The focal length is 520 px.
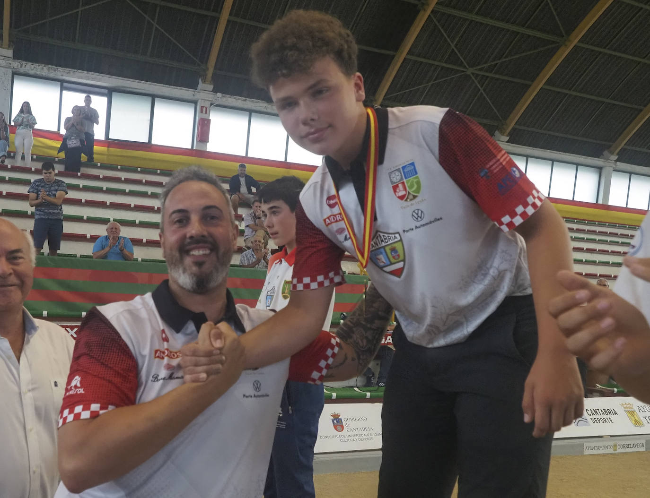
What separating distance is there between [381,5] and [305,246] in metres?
13.6

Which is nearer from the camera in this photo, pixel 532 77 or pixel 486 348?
pixel 486 348

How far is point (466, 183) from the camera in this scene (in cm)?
129

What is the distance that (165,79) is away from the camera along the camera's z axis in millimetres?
14453

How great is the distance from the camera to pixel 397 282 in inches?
56.2

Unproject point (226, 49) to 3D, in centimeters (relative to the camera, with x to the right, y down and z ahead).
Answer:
(-264, -537, 1405)

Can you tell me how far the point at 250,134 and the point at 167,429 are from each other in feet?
49.8

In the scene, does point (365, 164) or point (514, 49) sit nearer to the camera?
point (365, 164)

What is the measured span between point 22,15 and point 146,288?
35.9ft

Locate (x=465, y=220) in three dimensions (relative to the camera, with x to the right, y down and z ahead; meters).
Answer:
(0.36, -0.07, 1.33)

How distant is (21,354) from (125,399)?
3.42 feet

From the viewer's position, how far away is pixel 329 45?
1401mm

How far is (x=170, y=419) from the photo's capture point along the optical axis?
1.25 meters

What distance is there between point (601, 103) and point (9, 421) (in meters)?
18.7

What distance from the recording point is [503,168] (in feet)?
4.11

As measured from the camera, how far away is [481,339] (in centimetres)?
138

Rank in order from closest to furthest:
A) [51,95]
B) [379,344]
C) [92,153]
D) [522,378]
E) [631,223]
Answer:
[522,378]
[379,344]
[92,153]
[51,95]
[631,223]

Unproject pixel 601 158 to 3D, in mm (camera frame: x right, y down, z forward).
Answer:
(9740, -3197, 18438)

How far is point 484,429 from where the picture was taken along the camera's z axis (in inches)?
52.4

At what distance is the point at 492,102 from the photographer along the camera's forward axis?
639 inches

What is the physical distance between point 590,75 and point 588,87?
0.42m

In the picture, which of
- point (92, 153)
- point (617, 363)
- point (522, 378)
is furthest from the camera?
point (92, 153)

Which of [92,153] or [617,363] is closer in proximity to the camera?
[617,363]
